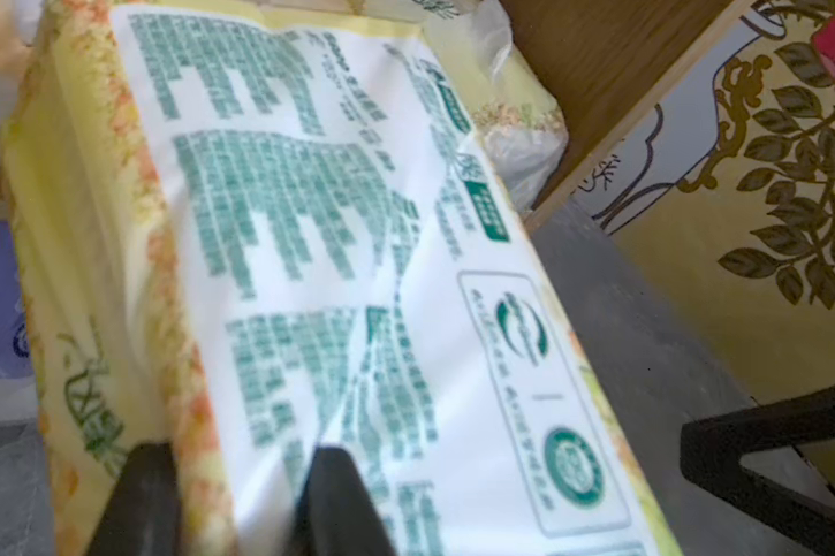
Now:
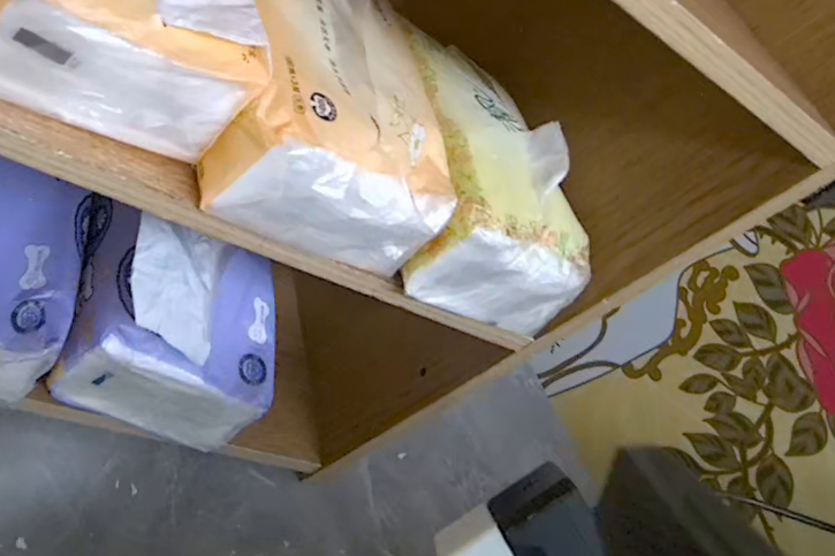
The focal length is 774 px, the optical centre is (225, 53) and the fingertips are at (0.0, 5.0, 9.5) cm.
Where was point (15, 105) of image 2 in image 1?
out of view
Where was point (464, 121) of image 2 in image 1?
[395, 24]
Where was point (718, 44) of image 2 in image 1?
out of view
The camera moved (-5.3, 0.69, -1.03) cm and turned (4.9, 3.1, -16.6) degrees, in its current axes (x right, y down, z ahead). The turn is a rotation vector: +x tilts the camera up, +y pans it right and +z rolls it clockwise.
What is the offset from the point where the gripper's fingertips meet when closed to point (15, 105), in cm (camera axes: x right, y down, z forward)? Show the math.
Match in image 1: out of view, so can't triangulate
Depth by eye ≈ 24.7 cm
Right of the camera ≈ -6.7 cm
Down from the camera ≈ 1.5 cm
Offset = (right, down, depth) − fingertips = (-6.7, 1.5, 24.7) − (0.0, 5.0, 9.5) = (-6.7, -3.5, 15.2) cm
If I closed now, would that point be between the fingertips? no
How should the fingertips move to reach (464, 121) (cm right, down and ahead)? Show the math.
Match in image 1: (395, 24)
Lens distortion: small
Without the rotation = (395, 24) rotated by (-4.9, -3.1, 16.6) degrees = (344, 133)
Shift in x = 344 − 464 = -120 px
Pixels from centre = 344 − 225 = 119 px
Depth = (focal length × move right − pixels from centre × move ahead) ÷ shift = (774 × (-5.3) − 119 × (-1.03)) ÷ (-120) = (-4102.2 − (-122.57)) ÷ (-120) = -3979.63 ÷ (-120) = 33.2 cm
Right of the camera ≈ 10.3 cm
Down from the camera ≈ 2.7 cm
Offset = (right, down, depth) − fingertips = (10.3, 2.7, 33.2) − (0.0, 5.0, 9.5) = (10.3, -2.3, 23.7) cm
If I closed now, would that point be between the fingertips? no
